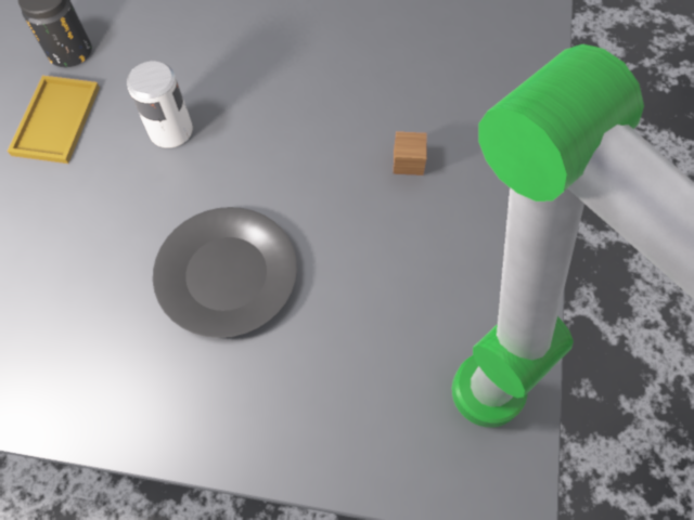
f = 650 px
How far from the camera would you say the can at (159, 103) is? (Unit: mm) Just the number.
890
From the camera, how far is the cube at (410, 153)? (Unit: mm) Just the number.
926
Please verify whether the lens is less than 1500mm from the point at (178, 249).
yes
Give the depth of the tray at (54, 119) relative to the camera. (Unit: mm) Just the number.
1003
